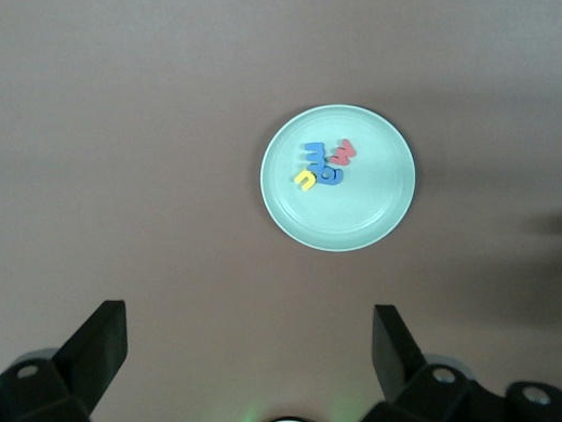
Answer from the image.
Question: Is the green plate seen at (349, 215) on the gripper's line, within 5 centimeters? (yes/no)
Answer: No.

Question: So how far away from us is the green plate seen at (349, 215) in this picture? Answer in a sentence.
Answer: I'd say 57.5 centimeters.

